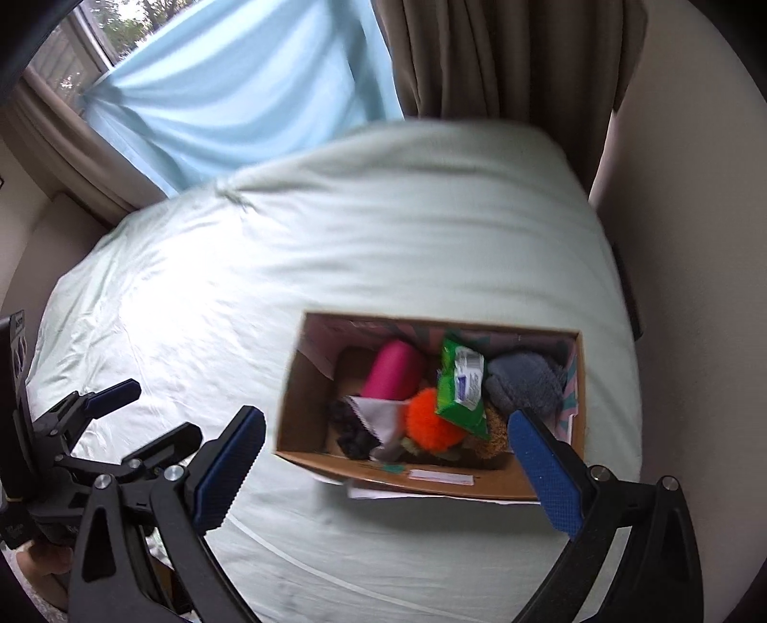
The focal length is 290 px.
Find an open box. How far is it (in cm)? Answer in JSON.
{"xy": [432, 475], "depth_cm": 27.5}
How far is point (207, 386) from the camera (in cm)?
46.0
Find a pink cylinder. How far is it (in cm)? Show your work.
Pixel: (391, 372)
Opposite edges: (386, 399), (409, 344)
Span in pixels = sqrt((409 - 386)^2 + (399 - 344)^2) = 60 px
Physical span ≈ 6.6 cm
Depth = focal length * physical span / span in pixels = 290 * 6.6 / 60 = 31.9 cm
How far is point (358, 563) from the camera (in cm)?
29.3
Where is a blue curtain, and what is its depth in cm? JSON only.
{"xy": [240, 96], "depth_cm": 66.1}
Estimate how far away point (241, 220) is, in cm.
61.4
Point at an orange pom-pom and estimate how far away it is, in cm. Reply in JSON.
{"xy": [429, 424], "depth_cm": 29.3}
